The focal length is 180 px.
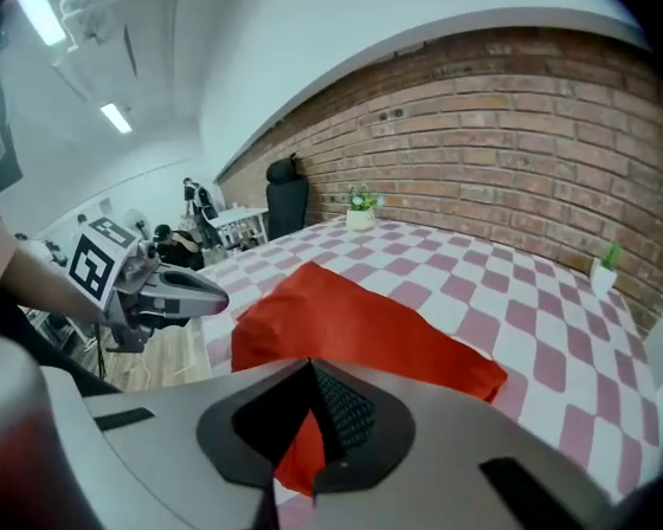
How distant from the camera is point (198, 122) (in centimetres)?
266.2

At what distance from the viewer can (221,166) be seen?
2.225 metres

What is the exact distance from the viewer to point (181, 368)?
3.078 ft

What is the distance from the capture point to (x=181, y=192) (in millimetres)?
3088

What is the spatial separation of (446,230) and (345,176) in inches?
22.25

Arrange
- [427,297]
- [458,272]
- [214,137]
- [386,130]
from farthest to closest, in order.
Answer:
[214,137], [386,130], [458,272], [427,297]

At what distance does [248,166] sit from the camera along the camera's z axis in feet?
5.983

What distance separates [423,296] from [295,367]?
31.7 cm

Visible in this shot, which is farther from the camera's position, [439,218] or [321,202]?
[321,202]

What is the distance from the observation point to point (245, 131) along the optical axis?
48.75 inches

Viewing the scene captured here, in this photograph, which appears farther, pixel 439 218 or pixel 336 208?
pixel 336 208

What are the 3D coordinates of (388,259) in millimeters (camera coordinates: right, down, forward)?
(158, -15, 484)

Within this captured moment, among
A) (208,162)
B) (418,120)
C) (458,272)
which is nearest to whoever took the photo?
(458,272)

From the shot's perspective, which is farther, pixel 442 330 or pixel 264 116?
pixel 264 116

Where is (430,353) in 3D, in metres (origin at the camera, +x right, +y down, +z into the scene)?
(0.116, 0.101, 0.183)

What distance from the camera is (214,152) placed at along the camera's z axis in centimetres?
229.3

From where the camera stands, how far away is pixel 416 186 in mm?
651

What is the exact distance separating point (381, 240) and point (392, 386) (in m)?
0.570

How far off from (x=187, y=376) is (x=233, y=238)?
4.406ft

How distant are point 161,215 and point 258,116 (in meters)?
3.831

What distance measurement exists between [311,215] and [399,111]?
0.856 meters

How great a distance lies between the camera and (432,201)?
24.68 inches

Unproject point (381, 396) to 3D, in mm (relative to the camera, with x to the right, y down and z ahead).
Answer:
(22, 54, 63)
